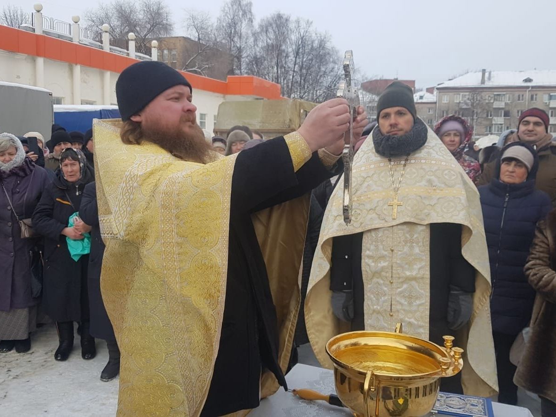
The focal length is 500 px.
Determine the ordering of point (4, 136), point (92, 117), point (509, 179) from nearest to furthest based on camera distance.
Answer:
point (509, 179), point (4, 136), point (92, 117)

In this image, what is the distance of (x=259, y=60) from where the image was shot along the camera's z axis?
4090 centimetres

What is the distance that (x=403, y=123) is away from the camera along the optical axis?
9.05ft

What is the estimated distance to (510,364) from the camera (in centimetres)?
360

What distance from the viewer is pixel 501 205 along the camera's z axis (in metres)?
3.50

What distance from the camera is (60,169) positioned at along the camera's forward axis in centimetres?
440

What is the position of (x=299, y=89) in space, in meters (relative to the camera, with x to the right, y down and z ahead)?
(1.68, -9.30, 39.20)

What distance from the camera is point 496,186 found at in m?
3.58

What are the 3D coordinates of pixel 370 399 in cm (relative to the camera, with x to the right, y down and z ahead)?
(23, 47, 122)

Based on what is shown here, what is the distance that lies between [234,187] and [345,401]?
2.08 ft

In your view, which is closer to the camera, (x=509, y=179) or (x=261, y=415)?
(x=261, y=415)

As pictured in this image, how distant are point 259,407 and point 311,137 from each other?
40.9 inches

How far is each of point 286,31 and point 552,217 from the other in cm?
4030

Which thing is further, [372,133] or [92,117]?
[92,117]

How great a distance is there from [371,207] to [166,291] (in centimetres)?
163

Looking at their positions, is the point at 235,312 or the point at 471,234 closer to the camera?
the point at 235,312

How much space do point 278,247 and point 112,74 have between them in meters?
19.6

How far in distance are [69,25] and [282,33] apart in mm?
23053

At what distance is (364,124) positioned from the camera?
5.05 ft

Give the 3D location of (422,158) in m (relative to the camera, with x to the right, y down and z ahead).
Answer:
(0.80, -0.28, 2.80)

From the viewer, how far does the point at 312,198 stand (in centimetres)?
396

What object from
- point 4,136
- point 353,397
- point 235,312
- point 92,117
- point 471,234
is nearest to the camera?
point 353,397

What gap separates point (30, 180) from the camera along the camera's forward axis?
4586mm
